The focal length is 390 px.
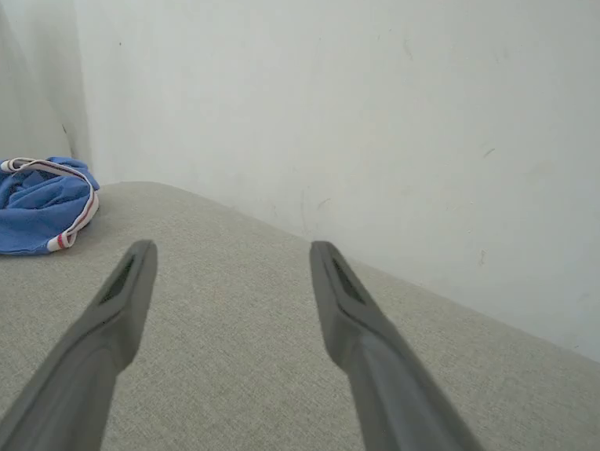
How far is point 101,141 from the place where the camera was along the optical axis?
0.969 meters

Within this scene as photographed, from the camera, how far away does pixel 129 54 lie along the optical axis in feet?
2.597

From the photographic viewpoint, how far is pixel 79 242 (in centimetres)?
37.7

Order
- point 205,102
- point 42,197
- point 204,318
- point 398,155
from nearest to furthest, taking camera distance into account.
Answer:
point 204,318 → point 42,197 → point 398,155 → point 205,102

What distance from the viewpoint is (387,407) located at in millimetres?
67

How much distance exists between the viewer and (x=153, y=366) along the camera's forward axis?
24.4cm

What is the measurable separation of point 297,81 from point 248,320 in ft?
1.326

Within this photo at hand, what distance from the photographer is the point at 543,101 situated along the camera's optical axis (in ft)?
1.408

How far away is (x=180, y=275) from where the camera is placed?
34.4 cm

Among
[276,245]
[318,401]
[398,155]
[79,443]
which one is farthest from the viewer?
[398,155]

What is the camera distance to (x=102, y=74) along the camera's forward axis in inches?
34.28

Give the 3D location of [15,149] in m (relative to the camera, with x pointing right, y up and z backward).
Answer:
(-0.708, 0.187, -0.855)

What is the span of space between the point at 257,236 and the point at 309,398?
0.242m

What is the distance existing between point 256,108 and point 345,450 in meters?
0.538

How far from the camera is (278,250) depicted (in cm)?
43.7

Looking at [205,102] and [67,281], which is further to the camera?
[205,102]

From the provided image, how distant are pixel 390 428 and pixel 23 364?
0.262 metres

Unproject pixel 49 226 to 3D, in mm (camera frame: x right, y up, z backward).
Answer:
(-249, -2, -353)

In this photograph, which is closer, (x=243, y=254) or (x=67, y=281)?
(x=67, y=281)

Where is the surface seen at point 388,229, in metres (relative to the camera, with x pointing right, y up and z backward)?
(0.122, -0.005, -0.575)

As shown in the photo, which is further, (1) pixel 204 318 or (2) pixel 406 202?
(2) pixel 406 202

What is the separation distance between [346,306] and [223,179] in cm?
68.4

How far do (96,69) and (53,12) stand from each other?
25.0cm
